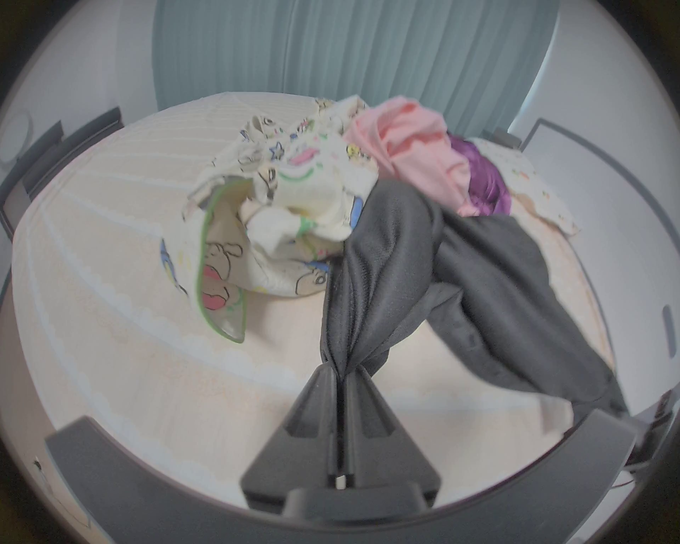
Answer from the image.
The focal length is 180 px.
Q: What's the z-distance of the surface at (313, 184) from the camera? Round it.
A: 9 centimeters
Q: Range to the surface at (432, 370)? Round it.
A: 12 centimeters
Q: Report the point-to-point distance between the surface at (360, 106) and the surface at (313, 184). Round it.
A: 18 centimeters
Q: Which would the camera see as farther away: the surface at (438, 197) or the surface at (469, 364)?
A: the surface at (438, 197)
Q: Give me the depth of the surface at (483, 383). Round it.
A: 11 centimeters
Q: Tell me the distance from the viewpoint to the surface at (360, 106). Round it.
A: 18 centimeters
